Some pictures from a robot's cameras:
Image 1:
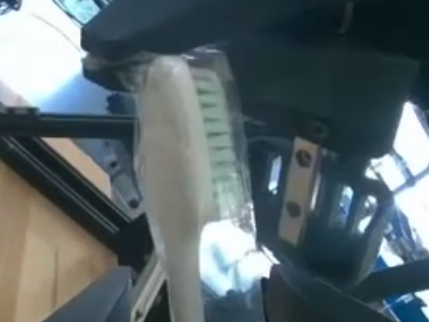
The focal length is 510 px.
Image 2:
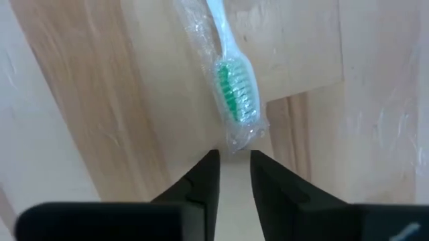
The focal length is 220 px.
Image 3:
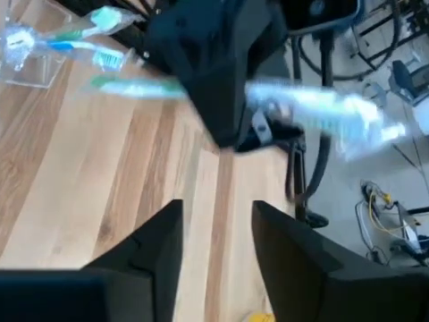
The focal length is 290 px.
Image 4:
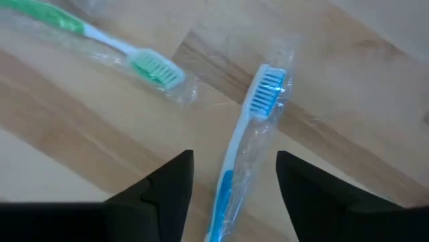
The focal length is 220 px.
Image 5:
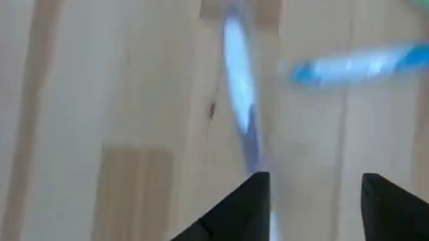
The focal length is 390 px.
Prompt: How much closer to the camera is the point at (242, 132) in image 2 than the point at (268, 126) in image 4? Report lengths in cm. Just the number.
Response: 3.0

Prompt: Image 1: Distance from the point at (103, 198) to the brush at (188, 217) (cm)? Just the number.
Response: 56.1

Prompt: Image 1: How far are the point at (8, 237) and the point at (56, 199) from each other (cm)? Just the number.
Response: 12.0

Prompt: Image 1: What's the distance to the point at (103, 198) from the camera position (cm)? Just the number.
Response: 63.6

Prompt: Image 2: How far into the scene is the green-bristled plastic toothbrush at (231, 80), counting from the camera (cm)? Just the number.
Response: 9.4

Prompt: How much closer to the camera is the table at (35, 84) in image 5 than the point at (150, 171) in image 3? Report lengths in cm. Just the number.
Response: 18.6

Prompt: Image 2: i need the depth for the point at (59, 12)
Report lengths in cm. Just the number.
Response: 7.9

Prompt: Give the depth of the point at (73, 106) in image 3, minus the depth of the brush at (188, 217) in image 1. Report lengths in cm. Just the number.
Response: 26.6

